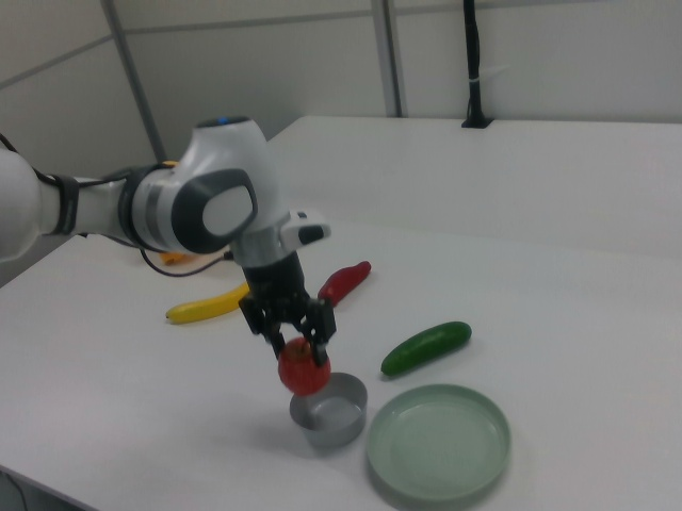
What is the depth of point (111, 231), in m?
0.754
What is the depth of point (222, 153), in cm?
72.8
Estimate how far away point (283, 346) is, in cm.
93.3
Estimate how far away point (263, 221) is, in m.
0.781
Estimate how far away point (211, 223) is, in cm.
70.1
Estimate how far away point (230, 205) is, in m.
0.716
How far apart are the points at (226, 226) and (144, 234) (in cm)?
9.7
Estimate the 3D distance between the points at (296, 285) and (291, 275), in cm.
1.8
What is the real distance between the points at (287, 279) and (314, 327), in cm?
9.5
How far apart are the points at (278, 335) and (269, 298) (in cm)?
10.8
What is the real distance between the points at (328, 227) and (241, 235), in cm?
11.2
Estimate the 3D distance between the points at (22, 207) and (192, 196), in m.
0.183
